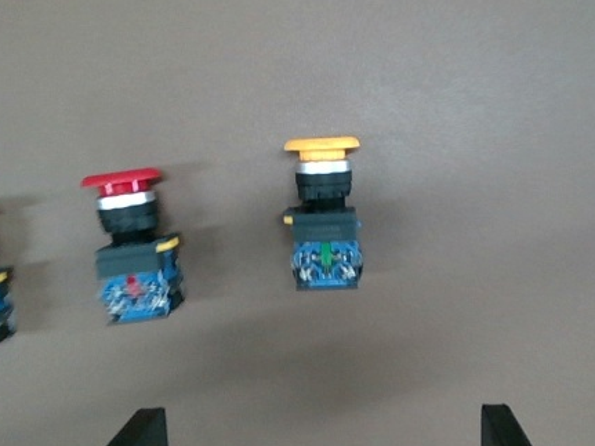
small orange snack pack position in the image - no small orange snack pack visible
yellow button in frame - yes
